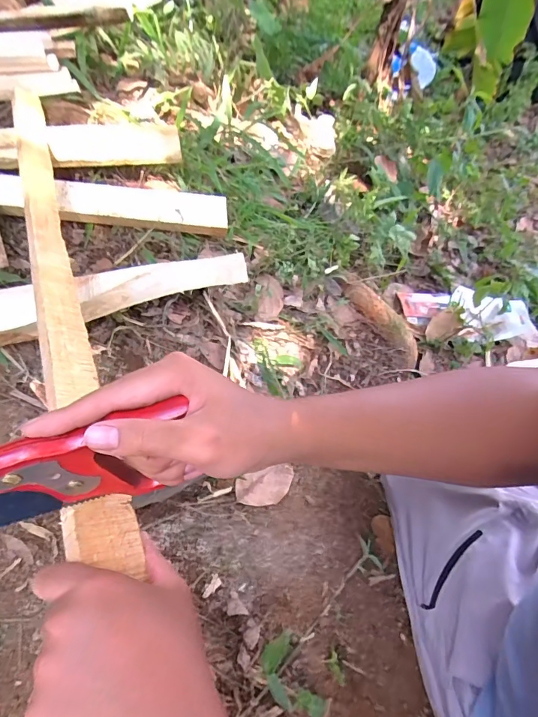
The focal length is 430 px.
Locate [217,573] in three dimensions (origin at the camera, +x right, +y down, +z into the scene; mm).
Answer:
(-59, 241, 470)

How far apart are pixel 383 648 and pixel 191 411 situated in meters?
0.45

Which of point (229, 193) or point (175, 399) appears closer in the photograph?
point (175, 399)

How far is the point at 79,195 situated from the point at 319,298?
41.7 cm

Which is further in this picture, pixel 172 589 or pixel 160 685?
pixel 172 589

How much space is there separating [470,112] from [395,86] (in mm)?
491

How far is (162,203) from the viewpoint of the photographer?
65.9 cm

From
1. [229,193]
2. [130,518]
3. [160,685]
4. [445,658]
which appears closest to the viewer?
[160,685]

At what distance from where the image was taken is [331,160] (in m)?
1.05

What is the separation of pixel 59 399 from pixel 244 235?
0.44 m

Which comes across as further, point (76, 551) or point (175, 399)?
point (76, 551)

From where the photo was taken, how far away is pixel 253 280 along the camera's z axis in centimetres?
68.9

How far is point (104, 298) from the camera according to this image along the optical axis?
554 millimetres

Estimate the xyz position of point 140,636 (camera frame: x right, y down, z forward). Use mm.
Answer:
(-80, 172, 257)

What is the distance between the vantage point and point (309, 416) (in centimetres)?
31.0

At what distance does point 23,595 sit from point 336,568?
0.36 meters

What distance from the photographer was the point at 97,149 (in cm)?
65.4

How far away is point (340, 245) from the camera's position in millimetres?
802

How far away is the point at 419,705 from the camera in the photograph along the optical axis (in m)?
0.49

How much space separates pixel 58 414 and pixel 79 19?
0.80 m

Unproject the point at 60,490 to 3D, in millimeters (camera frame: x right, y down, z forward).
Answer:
(-140, 89, 277)

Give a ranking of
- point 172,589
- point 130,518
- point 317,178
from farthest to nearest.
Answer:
1. point 317,178
2. point 130,518
3. point 172,589

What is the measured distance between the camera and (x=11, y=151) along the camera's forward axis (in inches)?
24.44
